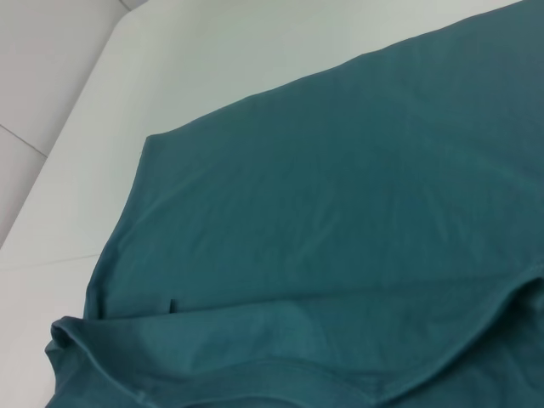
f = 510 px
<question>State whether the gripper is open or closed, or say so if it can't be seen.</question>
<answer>No gripper is visible in the photo, so I can't tell whether it is open or closed.</answer>
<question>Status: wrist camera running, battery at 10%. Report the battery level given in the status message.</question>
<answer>The battery is at 10%.</answer>
<question>Which is further into the scene, point (x=242, y=107) or the spot at (x=273, y=374)? Tell me briefly.</question>
<answer>Point (x=242, y=107) is further away.</answer>
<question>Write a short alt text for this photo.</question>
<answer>A teal piece of fabric lies spread out on a white surface, with loose folds along the near side.</answer>
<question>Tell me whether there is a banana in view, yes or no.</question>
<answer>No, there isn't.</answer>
